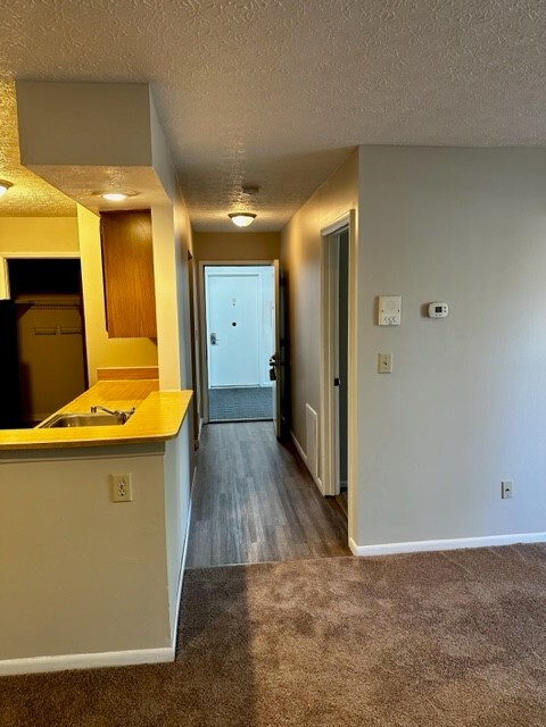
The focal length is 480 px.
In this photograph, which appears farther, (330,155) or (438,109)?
(330,155)

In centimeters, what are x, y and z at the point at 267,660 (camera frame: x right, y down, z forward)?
(-2, 125, 203)

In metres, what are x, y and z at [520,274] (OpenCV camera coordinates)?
(1.44, -0.52, 2.81)

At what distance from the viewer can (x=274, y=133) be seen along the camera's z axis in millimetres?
2381

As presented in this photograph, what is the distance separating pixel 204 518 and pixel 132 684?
1.54 meters

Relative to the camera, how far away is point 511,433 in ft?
9.53

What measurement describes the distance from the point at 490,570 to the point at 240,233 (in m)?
4.46

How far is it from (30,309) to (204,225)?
104 inches

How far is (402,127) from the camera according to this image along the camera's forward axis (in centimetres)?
233

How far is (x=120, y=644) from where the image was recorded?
2021 millimetres

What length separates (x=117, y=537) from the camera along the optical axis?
1983 millimetres

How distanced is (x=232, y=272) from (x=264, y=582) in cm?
667

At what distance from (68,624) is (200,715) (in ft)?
2.14

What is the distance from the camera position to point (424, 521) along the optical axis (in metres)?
2.88

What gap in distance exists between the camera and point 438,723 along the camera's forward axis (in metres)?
1.71

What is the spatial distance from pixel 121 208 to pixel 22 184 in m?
1.05

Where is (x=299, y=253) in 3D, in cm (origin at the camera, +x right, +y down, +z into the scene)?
(25, -103, 454)

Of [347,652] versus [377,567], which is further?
[377,567]

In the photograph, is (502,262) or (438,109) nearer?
(438,109)

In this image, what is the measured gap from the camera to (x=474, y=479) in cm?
290

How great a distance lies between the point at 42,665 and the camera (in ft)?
6.50
